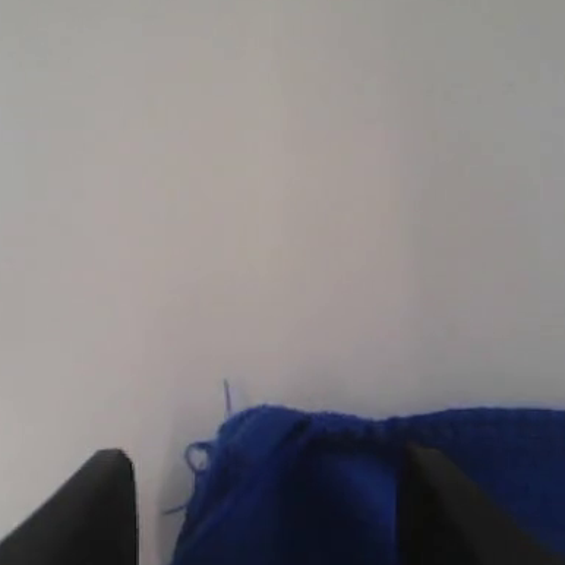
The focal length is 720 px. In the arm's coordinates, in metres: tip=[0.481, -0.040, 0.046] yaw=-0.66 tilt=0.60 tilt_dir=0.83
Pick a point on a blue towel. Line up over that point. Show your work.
Blue towel: at (552, 474)
Going straight down, the gripper lands at: (259, 498)
Error right in the image ≈ 0.059 m
Error up in the image ≈ 0.005 m
Image right, in the arm's axes = (cos(yaw), sin(yaw)) = (cos(-0.66), sin(-0.66)) = (0.790, -0.613)
Image up, in the arm's axes = (-sin(yaw), cos(yaw)) = (0.613, 0.790)
Move = error right × image right + error up × image up = 0.059 × (0.790, -0.613) + 0.005 × (0.613, 0.790) = (0.050, -0.032) m
Goal = tip + move = (0.481, -0.040) + (0.050, -0.032) = (0.531, -0.072) m
Distance to move = √(0.050² + (-0.032)²) = 0.059 m
Lined up before the move (within 0.02 m)? 0.059 ≥ 0.02, so no
